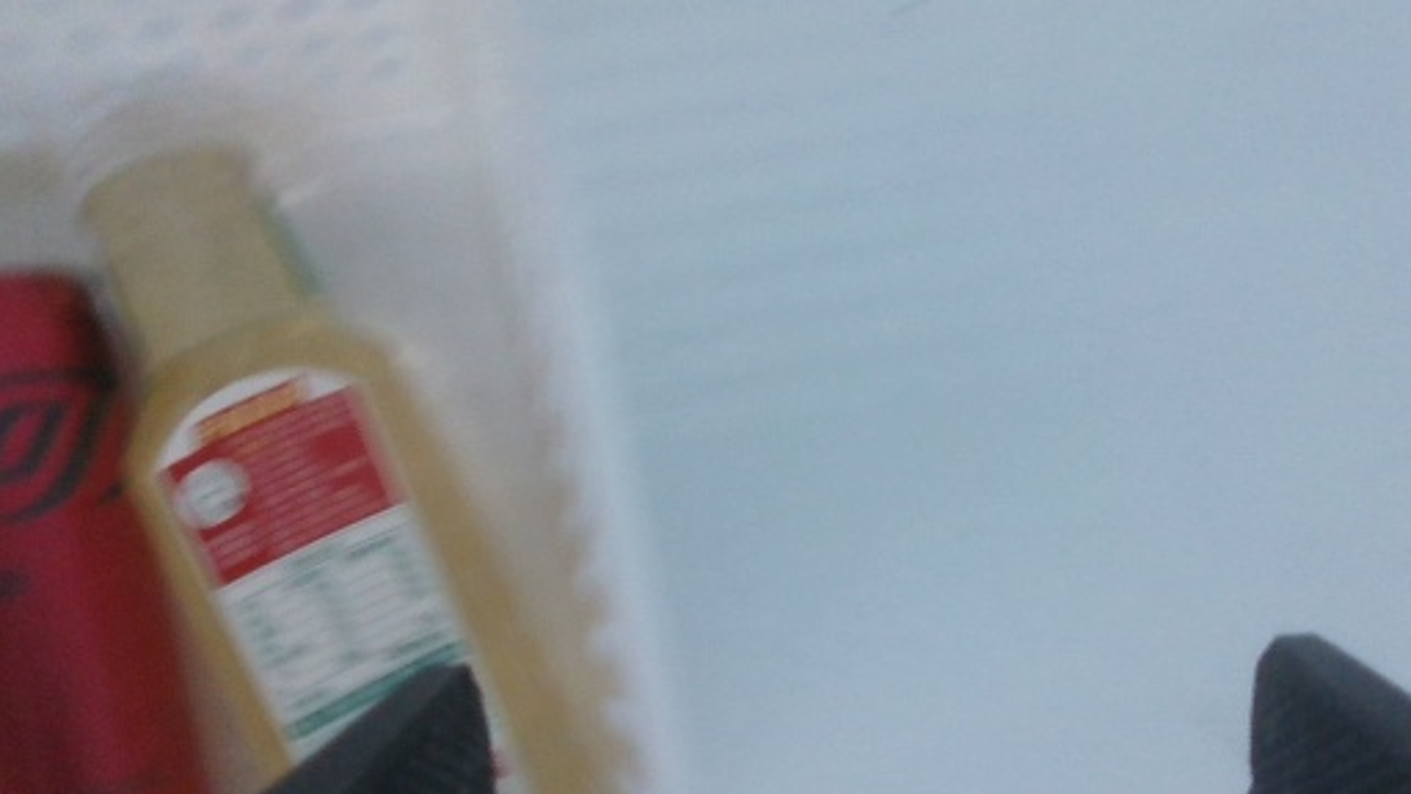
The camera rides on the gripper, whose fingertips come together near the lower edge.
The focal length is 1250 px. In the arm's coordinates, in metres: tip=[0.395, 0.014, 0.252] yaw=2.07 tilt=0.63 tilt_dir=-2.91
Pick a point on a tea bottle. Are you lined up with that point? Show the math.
Tea bottle: pixel (301, 516)
Spot straight below the gripper: (706, 747)
Error right in the picture ≈ -0.087 m
Error up in the picture ≈ 0.047 m
Picture right, in the arm's axes = (cos(yaw), sin(yaw)) = (cos(2.07), sin(2.07)) = (-0.479, 0.878)
Picture up, in the arm's axes = (-sin(yaw), cos(yaw)) = (-0.878, -0.479)
Move = error right × picture right + error up × picture up = -0.087 × (-0.479, 0.878) + 0.047 × (-0.878, -0.479) = (0.000, -0.099) m
New position = tip + move = (0.395, 0.014) + (0.000, -0.099) = (0.395, -0.085) m
Distance to move = √(0.000² + (-0.099)²) = 0.099 m
Lined up (within 0.02 m)? 0.099 ≥ 0.02, so no
